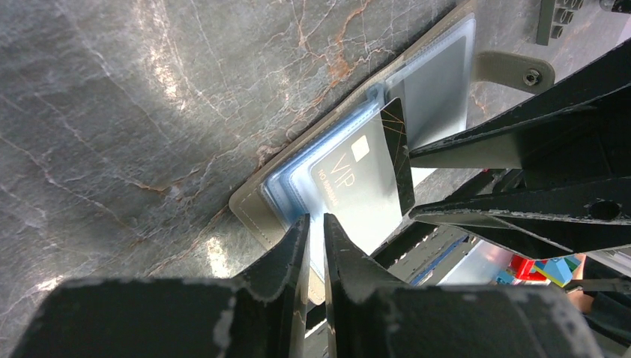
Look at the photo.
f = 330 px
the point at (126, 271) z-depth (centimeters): 10.7
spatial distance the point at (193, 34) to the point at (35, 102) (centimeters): 4.0
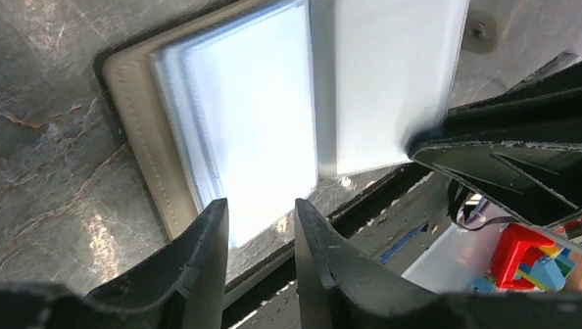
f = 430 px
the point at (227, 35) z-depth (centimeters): 13.4
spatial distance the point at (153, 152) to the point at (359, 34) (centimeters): 8.7
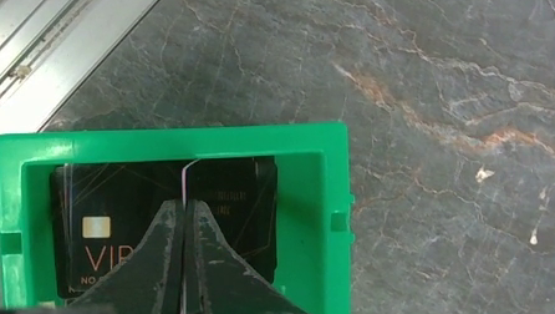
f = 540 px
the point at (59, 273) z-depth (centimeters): 20.7
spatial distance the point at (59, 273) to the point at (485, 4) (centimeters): 25.0
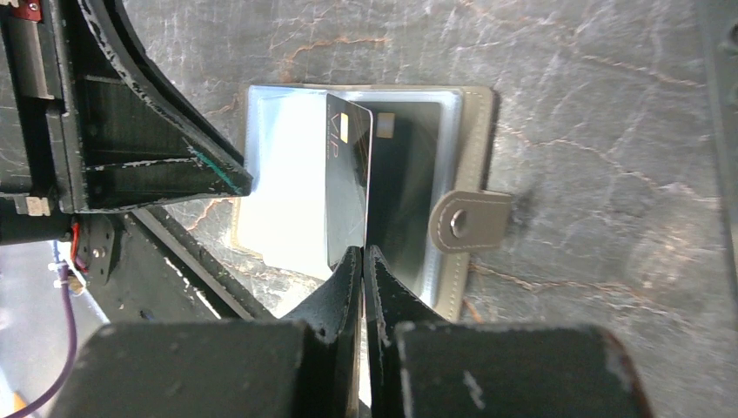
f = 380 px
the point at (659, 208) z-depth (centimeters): 12.5
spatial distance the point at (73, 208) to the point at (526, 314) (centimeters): 20.2
